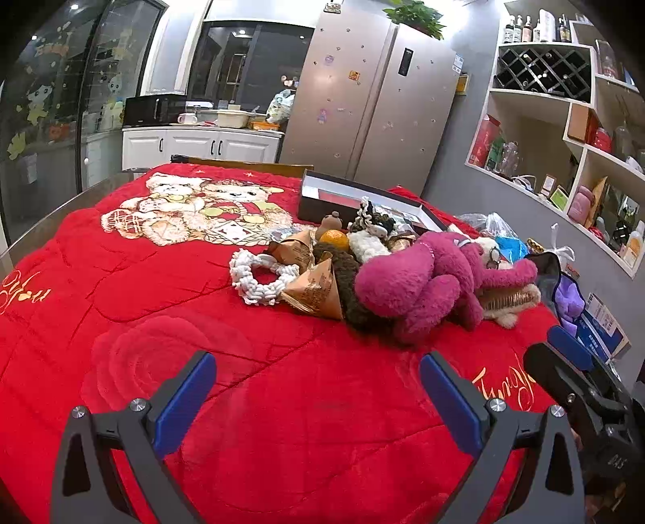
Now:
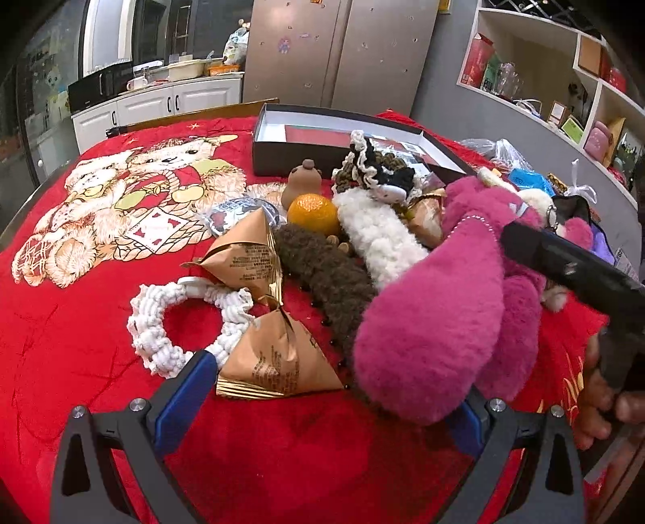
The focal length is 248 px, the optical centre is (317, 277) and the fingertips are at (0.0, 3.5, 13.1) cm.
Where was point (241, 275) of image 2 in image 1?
[296, 257]
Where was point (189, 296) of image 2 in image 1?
[262, 265]
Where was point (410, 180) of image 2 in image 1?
[391, 226]
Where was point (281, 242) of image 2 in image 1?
[317, 249]
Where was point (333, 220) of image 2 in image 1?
[346, 245]
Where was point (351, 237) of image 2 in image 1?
[355, 250]
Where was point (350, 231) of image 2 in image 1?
[355, 247]
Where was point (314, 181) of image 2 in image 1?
[337, 224]
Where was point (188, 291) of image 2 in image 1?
[263, 261]
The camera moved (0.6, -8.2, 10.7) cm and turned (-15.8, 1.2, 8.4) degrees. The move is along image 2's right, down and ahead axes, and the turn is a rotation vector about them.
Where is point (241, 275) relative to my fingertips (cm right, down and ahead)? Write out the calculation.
In image 1: (296, 257)
Lens distortion: small
With the camera's turn undone = (296, 257) rotated by (15.8, -1.2, -8.4) degrees = (281, 189)
Shift in y = 189 - 275 = -86 px
Pixels from centre = 189 - 277 = -88 px
Depth = (focal length * move down - pixels from centre * move ahead) / shift = (248 * (-8.2) - (-88) * 10.7) / (-86) = (-2033.6 - (-941.6)) / (-86) = -1092 / (-86) = 12.7 cm
Right of the camera = (x - centre x) * depth / focal length = (241 - 317) * 12.7 / 248 = -3.9 cm
Down from the camera = (y - centre y) * depth / focal length = (275 - 277) * 12.7 / 248 = -0.1 cm
From the fingertips = (right, down, depth) - fingertips = (-3.9, -0.1, 12.7) - (0.0, 3.5, 13.1) = (-3.9, -3.6, -0.4) cm
Would closing now pinch that exact spot? no
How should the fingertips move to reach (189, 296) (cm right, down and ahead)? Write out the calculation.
In image 1: (262, 265)
Lens distortion: large, but it mostly cancels out here
With the camera's turn undone = (262, 265) rotated by (15.8, -1.2, -8.4) degrees = (247, 203)
Shift in y = 203 - 296 = -93 px
Pixels from centre = 203 - 277 = -74 px
Depth = (focal length * move down - pixels from centre * move ahead) / shift = (248 * (-8.2) - (-74) * 10.7) / (-93) = (-2033.6 - (-791.8)) / (-93) = -1241.8 / (-93) = 13.4 cm
Right of the camera ≈ -7.7 cm
Down from the camera ≈ 1.1 cm
From the fingertips = (right, down, depth) - fingertips = (-7.7, 1.1, 13.4) - (0.0, 3.5, 13.1) = (-7.7, -2.4, 0.3) cm
Would closing now pinch that exact spot? no
